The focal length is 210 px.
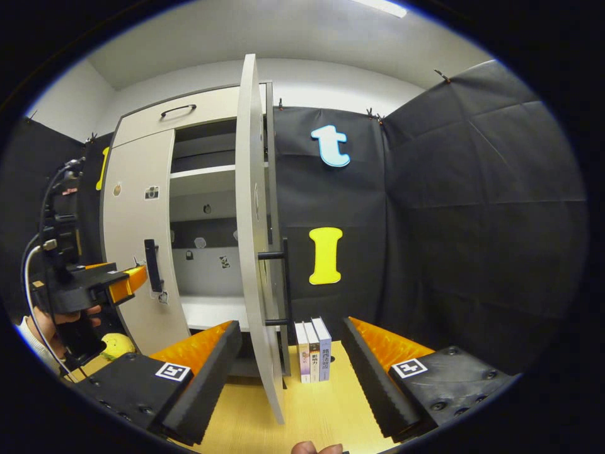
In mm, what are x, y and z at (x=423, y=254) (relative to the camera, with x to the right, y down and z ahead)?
(158, 39, 227)

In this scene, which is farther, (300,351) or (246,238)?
(300,351)

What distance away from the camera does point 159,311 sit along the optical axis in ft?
0.384

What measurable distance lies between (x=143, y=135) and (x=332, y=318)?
35.9 cm

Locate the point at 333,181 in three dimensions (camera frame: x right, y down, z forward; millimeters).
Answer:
(46, -76, 293)

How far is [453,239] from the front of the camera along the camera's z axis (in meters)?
0.178

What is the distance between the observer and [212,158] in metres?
0.204

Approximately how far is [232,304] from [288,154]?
23.7 centimetres

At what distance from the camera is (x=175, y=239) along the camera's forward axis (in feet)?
0.626

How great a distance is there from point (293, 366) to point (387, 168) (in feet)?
1.158

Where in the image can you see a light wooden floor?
(319, 410)

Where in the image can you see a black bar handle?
(287, 284)

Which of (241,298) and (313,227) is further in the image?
(313,227)

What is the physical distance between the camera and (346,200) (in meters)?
0.297

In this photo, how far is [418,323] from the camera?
21.3 centimetres

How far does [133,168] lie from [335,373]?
30.3 centimetres

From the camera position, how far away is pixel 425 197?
22.5 cm

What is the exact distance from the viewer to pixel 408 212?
0.851ft

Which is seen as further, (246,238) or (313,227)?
(313,227)
